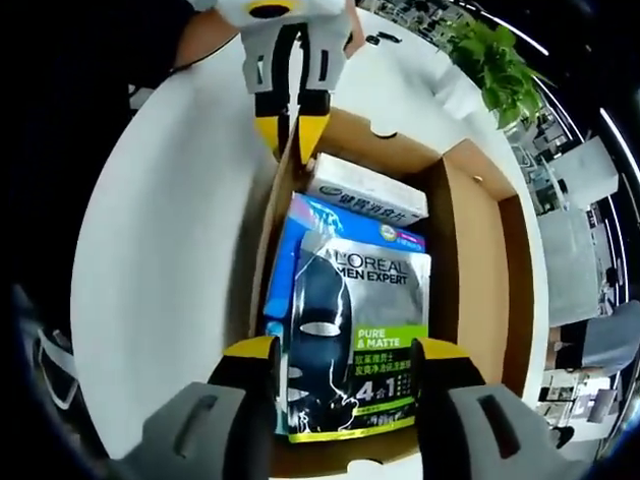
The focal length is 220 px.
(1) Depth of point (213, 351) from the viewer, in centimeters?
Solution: 16.6
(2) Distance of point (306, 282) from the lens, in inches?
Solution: 5.8
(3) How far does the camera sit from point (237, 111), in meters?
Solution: 0.246
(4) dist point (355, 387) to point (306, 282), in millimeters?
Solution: 88
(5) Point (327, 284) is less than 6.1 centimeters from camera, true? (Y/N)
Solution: N.
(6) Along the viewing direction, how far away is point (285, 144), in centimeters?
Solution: 17.7
